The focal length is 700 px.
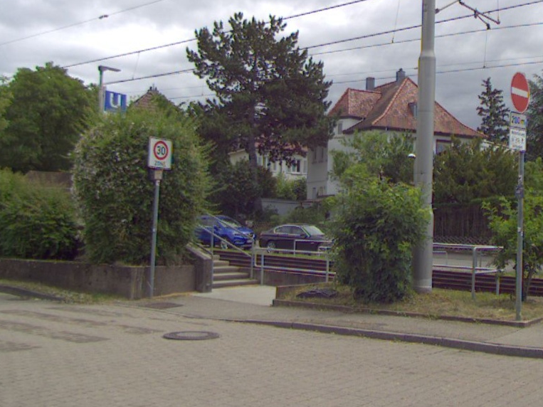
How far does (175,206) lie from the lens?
15251 millimetres

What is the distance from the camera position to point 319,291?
42.4ft

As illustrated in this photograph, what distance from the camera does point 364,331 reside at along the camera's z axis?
9777 mm

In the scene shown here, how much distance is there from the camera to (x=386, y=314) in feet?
35.5

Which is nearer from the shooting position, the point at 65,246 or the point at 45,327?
the point at 45,327

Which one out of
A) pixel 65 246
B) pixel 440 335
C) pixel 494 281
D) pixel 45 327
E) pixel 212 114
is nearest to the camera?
pixel 440 335

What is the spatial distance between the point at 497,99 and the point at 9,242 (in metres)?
46.6

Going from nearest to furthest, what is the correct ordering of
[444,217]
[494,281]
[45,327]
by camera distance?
[45,327] → [494,281] → [444,217]

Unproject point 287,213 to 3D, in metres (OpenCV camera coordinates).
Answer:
(1.05, 0.63, 43.48)

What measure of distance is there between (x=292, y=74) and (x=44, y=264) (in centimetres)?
3489

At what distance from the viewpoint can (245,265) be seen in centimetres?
1802

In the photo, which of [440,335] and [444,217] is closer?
[440,335]

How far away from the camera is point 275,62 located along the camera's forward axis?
49847 millimetres

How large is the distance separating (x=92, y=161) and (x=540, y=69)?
48316 millimetres

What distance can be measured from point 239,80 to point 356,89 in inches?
345

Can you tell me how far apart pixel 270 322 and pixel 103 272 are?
18.0 feet

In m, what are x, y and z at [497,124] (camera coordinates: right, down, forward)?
(18.36, -6.17, 55.69)

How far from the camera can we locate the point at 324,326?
1043 cm

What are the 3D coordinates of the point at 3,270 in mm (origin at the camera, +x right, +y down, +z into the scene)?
(-6361, 1533, 17352)

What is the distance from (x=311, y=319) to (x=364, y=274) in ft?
7.64

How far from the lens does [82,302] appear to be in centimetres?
1319

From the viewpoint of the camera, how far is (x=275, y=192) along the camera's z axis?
2255 inches
